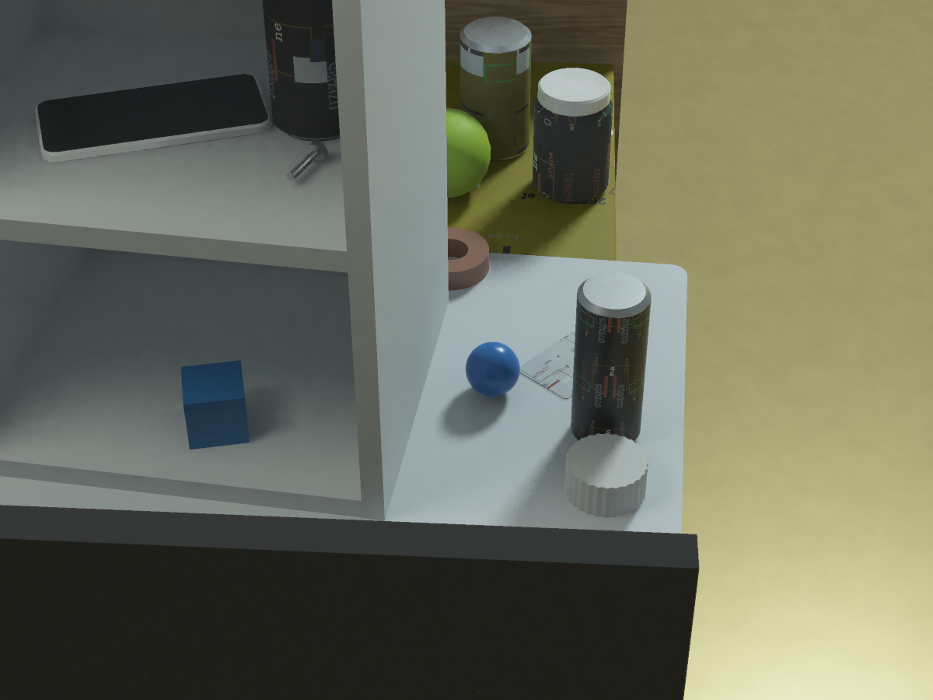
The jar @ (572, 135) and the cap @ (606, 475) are 0.39m apart.
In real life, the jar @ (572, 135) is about 0.12m long.
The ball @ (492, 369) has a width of 0.04m.
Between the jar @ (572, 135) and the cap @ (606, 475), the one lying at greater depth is the jar.
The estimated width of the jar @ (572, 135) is 0.07m.
